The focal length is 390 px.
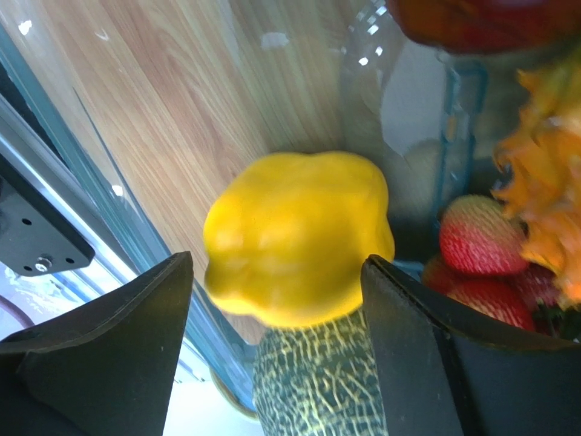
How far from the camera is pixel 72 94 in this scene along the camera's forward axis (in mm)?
184

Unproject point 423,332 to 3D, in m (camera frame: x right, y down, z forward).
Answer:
(0.028, 0.024, 0.084)

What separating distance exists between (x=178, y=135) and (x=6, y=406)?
0.161m

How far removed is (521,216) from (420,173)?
7.3cm

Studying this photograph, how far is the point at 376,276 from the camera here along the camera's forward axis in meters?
0.124

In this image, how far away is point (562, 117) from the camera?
0.104m

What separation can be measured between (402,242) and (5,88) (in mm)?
237

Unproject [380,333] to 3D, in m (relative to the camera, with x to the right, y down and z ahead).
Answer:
(0.027, 0.035, 0.119)

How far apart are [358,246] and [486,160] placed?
8.6 cm

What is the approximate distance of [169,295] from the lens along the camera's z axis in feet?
0.387

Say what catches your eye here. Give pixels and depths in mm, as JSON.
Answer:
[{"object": "yellow pepper", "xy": [296, 235], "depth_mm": 134}, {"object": "netted green melon", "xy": [320, 381], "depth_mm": 171}]

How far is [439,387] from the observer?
0.250 feet

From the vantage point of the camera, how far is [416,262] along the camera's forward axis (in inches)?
9.82

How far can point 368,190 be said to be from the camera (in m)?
0.157

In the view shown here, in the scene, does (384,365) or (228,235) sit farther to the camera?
(228,235)

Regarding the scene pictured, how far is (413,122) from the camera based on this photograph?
179mm

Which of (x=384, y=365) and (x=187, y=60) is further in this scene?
(x=187, y=60)

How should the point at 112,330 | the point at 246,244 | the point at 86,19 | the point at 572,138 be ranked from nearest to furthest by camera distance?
1. the point at 112,330
2. the point at 572,138
3. the point at 246,244
4. the point at 86,19
